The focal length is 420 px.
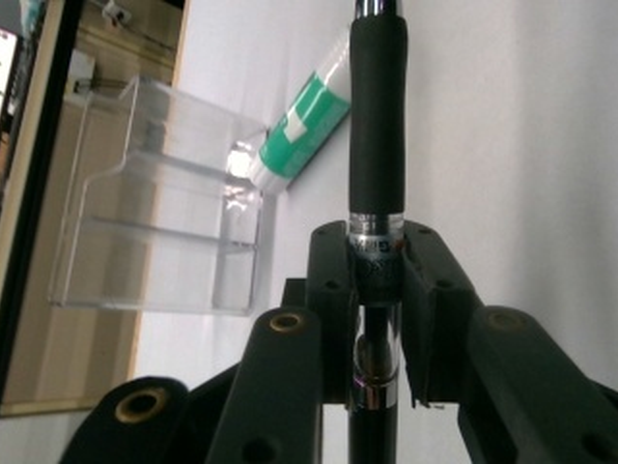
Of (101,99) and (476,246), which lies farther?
(101,99)

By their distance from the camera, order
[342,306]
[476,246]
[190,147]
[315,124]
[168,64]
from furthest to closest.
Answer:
[168,64]
[190,147]
[315,124]
[476,246]
[342,306]

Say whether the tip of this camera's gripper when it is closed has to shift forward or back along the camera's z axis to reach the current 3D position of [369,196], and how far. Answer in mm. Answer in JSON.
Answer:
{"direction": "back", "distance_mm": 28}

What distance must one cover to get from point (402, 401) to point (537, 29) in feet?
0.469

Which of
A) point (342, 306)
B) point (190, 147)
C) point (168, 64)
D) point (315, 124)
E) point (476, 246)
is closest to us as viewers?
point (342, 306)

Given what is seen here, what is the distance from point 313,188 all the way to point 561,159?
0.423 feet

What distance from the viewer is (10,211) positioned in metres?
1.068

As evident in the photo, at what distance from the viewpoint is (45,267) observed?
130.3 centimetres

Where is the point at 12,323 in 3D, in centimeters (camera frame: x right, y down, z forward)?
(-75.7, 23.5, 109.7)

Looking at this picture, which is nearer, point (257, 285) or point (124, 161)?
point (124, 161)

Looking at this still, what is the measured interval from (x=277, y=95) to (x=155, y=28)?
4.846ft

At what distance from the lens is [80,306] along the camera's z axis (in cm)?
20.5

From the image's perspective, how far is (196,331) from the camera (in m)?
0.326

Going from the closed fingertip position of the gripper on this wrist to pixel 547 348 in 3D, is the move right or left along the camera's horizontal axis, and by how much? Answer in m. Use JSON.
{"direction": "right", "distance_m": 0.021}

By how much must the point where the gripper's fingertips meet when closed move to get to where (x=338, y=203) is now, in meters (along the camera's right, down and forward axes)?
(0.001, -0.022, 0.098)

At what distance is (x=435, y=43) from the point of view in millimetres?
177

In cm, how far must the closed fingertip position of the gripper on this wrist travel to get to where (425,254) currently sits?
3.0

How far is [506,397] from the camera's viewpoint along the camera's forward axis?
5.4cm

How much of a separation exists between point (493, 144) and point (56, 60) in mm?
1279

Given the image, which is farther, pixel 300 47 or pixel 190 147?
pixel 300 47

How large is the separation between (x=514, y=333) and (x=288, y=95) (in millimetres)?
238

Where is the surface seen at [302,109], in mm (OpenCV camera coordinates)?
(-3, -61, 209)

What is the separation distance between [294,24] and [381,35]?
0.229 meters

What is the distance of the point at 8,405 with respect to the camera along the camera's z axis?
3.897 ft

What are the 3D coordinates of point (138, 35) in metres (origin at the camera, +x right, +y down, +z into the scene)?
(-0.592, -0.682, 1.475)

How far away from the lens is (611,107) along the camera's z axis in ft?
0.386

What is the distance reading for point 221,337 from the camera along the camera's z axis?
29.1 cm
